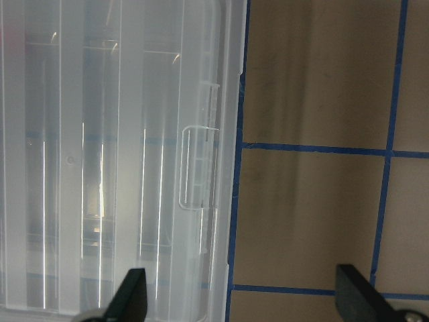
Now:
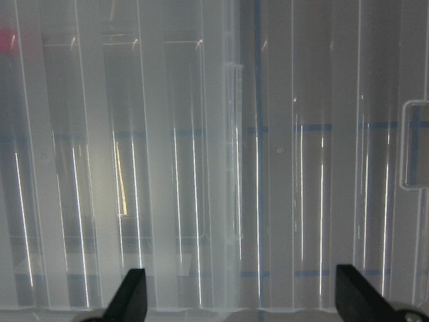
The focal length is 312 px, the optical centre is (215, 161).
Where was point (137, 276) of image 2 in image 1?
on the gripper
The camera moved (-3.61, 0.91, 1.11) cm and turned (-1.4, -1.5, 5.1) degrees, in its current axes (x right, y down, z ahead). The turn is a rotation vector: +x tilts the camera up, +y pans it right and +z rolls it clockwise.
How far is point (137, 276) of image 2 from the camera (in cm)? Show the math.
In image 1: it moves with the camera, so can't triangulate
Depth by eye ~ 13.7 cm
